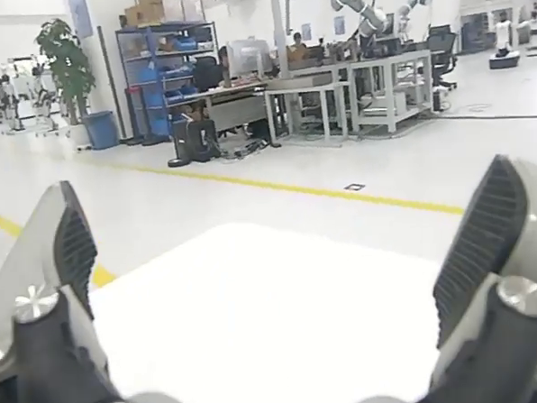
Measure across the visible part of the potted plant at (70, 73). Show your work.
Actual size ≈ 134.8 cm
Endpoints: (49, 21), (87, 111)
Size in the image = √((87 − 49)² + (111 − 21)²) = 98 px
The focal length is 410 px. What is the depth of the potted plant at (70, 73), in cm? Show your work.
Depth = focal length × actual size ÷ size in the image = 410 × 134.8 ÷ 98 = 564.0 cm
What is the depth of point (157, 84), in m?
5.200
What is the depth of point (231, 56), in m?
4.663
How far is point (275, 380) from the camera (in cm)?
41.5
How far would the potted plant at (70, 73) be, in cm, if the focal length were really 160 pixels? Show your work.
Depth = focal length × actual size ÷ size in the image = 160 × 134.8 ÷ 98 = 220.1 cm
